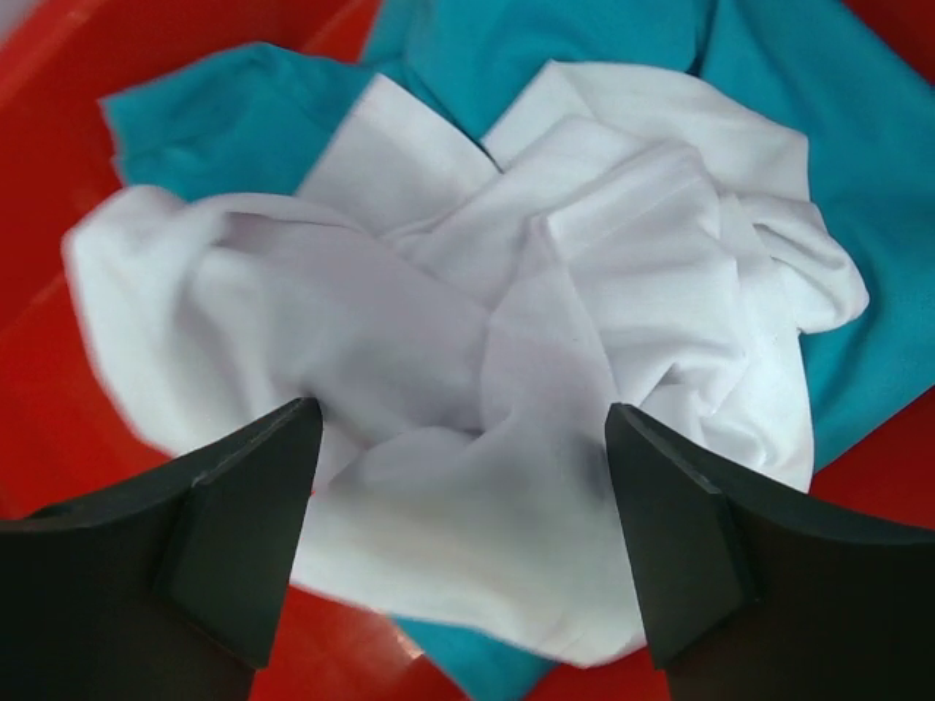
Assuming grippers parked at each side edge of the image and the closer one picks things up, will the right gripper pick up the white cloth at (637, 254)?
Yes.
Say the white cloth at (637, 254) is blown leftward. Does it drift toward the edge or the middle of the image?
The middle.
